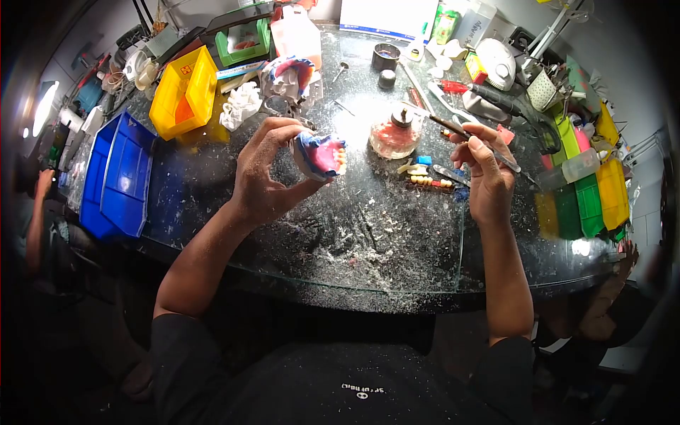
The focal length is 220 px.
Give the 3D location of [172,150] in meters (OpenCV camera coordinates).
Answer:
(-0.332, -0.109, 0.308)

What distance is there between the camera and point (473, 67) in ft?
1.179

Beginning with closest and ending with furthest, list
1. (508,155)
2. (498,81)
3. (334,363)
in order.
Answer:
(508,155) → (334,363) → (498,81)

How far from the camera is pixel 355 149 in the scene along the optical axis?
322 mm

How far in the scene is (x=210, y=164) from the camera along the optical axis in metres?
0.305

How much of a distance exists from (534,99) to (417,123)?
0.459 m

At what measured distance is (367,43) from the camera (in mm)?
382

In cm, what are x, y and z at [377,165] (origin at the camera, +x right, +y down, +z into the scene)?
(4.7, -6.3, 31.8)

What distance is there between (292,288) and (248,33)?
55.5 cm

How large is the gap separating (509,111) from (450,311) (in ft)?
1.326

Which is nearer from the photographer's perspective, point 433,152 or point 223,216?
point 223,216

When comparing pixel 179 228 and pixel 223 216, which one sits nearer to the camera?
pixel 223 216

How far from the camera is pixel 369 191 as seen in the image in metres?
0.309

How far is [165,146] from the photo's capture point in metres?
0.309

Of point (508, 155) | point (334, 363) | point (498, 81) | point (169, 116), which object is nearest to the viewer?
point (508, 155)

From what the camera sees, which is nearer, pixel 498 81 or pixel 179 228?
pixel 179 228

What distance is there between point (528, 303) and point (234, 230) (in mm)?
423

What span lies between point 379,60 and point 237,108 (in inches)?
10.52

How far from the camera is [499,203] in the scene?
205 mm

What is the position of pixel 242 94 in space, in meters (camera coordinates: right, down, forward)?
(-0.181, -0.198, 0.311)

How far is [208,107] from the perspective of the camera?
0.319 metres

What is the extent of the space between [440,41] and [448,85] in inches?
6.70

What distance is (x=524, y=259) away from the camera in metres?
0.297
